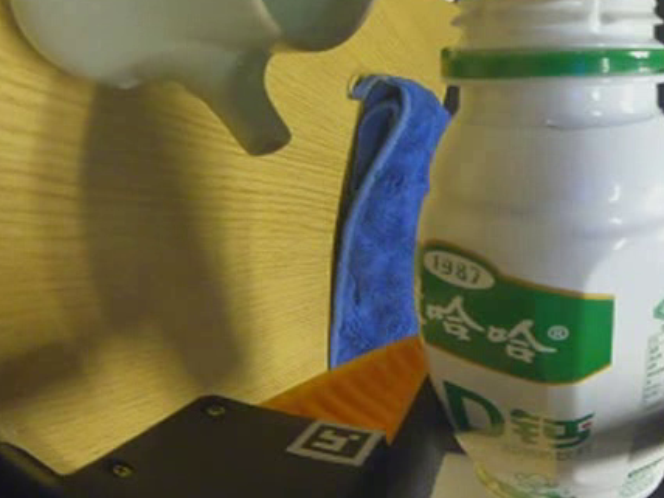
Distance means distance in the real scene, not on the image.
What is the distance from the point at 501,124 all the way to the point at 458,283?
0.106 ft

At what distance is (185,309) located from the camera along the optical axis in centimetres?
17.2

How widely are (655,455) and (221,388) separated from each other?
0.169 meters

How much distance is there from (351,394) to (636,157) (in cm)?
9.0

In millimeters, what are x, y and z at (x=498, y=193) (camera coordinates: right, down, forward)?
(27, -10, 72)

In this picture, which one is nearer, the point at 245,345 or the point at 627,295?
the point at 627,295

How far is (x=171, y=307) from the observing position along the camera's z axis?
16.4 cm

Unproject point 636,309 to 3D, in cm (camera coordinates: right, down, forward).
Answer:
(5.0, 1.4, 6.8)

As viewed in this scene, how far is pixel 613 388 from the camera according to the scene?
0.250ft

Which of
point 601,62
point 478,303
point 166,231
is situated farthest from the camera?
point 166,231

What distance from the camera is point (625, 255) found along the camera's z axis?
0.210 feet

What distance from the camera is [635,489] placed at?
3.91 inches

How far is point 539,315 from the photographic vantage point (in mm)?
72

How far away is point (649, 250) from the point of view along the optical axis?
64mm

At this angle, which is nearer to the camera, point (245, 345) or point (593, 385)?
point (593, 385)

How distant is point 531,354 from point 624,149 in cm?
4.4

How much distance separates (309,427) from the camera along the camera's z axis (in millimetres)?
91

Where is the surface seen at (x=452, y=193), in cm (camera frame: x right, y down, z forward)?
(2.1, -1.1, 8.0)

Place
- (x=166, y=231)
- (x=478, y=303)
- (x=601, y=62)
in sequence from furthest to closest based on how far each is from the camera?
(x=166, y=231), (x=478, y=303), (x=601, y=62)

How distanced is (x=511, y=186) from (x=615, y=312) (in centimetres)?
3.0

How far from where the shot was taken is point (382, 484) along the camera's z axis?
0.259 feet

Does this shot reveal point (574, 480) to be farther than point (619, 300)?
Yes
